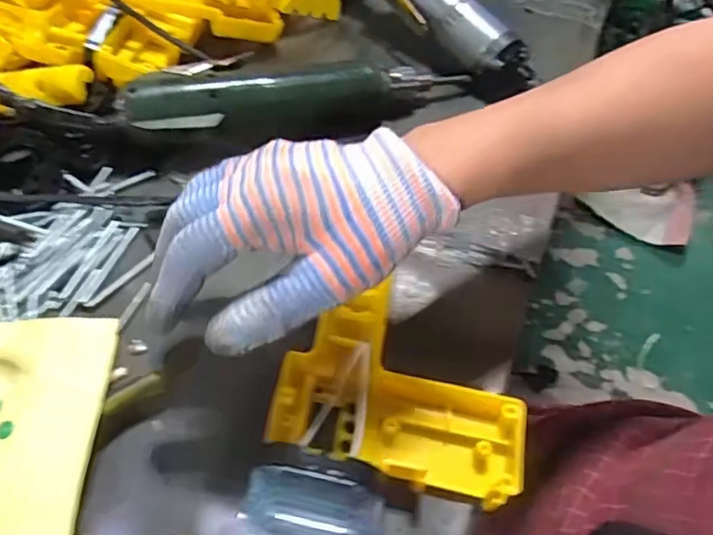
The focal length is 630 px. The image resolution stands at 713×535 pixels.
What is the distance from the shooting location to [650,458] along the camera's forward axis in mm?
414

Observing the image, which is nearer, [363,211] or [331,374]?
[363,211]

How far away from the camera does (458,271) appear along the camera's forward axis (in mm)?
400

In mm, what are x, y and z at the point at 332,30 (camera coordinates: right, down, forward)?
(-22, -204, 531)

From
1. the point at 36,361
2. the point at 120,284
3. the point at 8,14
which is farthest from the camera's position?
the point at 8,14

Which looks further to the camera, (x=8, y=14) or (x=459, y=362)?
(x=8, y=14)

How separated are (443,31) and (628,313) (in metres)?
0.991

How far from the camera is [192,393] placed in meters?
0.338

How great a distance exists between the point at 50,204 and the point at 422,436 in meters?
0.274

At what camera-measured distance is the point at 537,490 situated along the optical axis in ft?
1.480

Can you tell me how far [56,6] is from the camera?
1.557ft

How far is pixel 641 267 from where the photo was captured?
1368 mm

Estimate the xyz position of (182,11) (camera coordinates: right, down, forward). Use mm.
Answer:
(-140, -206, 484)

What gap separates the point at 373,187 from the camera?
0.266 m

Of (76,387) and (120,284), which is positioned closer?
(76,387)

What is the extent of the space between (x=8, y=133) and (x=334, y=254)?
29.2 centimetres

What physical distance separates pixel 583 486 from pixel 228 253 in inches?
11.38

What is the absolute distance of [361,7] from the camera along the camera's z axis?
21.81 inches

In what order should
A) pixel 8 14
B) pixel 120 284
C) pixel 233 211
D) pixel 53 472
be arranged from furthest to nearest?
pixel 8 14
pixel 120 284
pixel 53 472
pixel 233 211

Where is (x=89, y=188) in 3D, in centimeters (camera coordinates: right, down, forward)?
(-18.4, -5.4, 41.3)

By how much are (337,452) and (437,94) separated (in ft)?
0.927

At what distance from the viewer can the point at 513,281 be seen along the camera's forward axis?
1.310 ft

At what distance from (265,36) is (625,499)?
1.338ft
